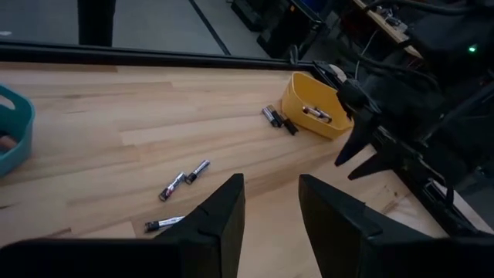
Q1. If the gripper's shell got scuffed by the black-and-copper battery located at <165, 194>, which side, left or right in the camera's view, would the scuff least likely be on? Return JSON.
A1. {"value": "right"}

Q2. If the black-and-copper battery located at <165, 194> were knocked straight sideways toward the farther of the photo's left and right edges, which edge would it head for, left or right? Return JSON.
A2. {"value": "right"}

